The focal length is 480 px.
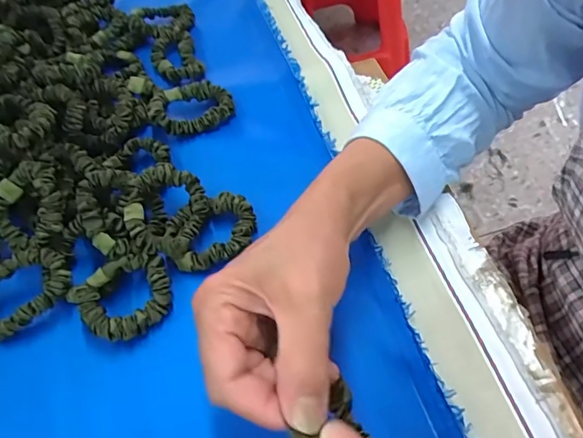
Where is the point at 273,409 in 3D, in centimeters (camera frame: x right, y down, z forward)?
(-0.9, 8.8, 21.9)

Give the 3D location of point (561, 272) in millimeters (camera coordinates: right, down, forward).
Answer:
(212, 42, 374)

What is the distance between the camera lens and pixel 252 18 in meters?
0.550

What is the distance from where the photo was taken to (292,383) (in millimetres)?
215

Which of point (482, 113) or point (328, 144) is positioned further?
point (328, 144)

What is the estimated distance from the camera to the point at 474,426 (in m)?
0.274

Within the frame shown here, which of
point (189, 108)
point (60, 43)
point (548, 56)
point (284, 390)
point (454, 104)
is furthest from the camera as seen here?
point (60, 43)

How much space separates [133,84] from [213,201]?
15.4 cm

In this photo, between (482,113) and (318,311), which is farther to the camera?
(482,113)

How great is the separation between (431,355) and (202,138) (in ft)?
0.854

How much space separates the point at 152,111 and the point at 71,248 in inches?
5.24

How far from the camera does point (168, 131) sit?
414mm

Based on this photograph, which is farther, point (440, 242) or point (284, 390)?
point (440, 242)

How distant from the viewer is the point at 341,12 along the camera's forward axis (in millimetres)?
1637

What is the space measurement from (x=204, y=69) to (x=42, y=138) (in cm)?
17.5

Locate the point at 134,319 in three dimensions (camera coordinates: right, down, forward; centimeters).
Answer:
(-11.0, 7.0, 33.5)

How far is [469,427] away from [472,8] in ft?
0.914

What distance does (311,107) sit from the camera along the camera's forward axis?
0.424 meters

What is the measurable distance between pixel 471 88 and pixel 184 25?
32.1cm

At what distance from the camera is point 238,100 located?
0.453 metres

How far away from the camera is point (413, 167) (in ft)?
1.062

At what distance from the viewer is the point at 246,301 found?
0.770 ft

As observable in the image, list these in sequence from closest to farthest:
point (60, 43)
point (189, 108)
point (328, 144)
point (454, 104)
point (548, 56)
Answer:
1. point (548, 56)
2. point (454, 104)
3. point (328, 144)
4. point (189, 108)
5. point (60, 43)
